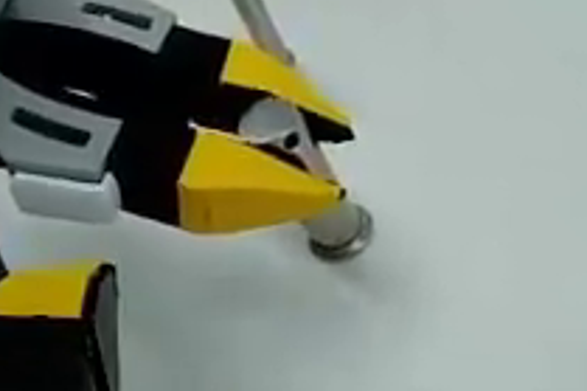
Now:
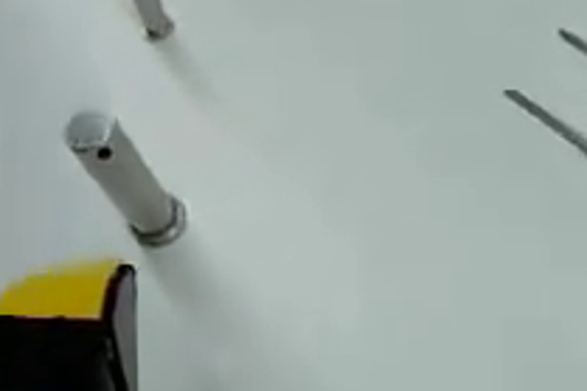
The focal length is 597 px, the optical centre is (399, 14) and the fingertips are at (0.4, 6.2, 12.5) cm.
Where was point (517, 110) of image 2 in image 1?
out of view
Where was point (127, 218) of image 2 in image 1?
[310, 235]
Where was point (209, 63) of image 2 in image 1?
[347, 77]
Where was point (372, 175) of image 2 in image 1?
[550, 127]
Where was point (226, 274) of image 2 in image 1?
[429, 263]
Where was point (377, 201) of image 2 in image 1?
[565, 147]
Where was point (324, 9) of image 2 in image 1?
[441, 7]
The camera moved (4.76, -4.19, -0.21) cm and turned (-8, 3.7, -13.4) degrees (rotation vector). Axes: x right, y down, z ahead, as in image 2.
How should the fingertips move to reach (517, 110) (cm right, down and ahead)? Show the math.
Same point in image 1: out of view, so can't triangulate
Depth ≈ 25.3 cm
Right of the camera ≈ 5.1 cm
Down from the camera ≈ 4.2 cm
Offset = (right, down, depth) - fingertips = (5.1, 4.2, 25.3) - (0.4, 6.2, 12.5) = (4.7, -2.0, 12.8) cm
Between the fingers? no
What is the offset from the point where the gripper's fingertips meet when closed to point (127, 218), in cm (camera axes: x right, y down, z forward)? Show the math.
Same point in image 1: (310, 235)
Lens distortion: too large to triangulate
Depth ≈ 20.3 cm
Right of the camera ≈ -10.4 cm
Down from the camera ≈ 7.8 cm
Offset = (right, down, depth) - fingertips = (-10.4, 7.8, 20.3) - (0.4, 6.2, 12.5) = (-10.8, 1.6, 7.8) cm
Between the fingers? no
